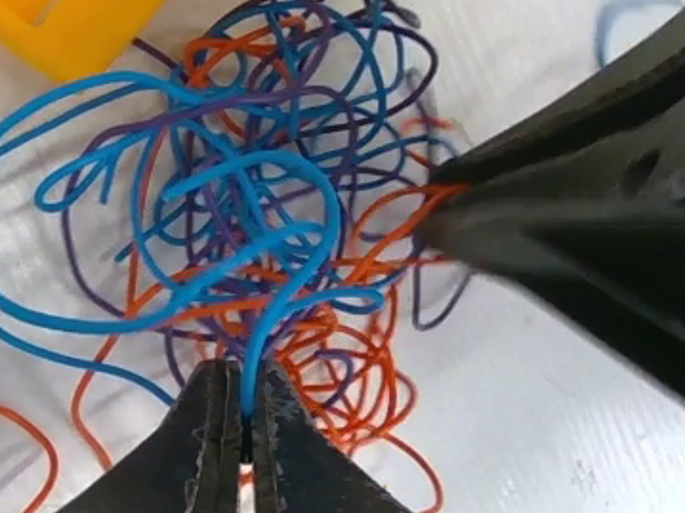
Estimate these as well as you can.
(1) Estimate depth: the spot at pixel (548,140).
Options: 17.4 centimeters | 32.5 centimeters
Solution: 17.4 centimeters
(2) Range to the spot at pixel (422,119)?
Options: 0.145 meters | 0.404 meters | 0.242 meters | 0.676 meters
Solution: 0.242 meters
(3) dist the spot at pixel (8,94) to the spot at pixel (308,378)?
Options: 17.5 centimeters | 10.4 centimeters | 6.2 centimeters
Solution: 10.4 centimeters
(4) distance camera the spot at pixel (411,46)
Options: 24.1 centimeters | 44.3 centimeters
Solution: 24.1 centimeters
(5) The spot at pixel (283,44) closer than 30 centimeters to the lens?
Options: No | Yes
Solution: Yes
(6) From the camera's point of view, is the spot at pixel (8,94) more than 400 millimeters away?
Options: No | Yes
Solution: No
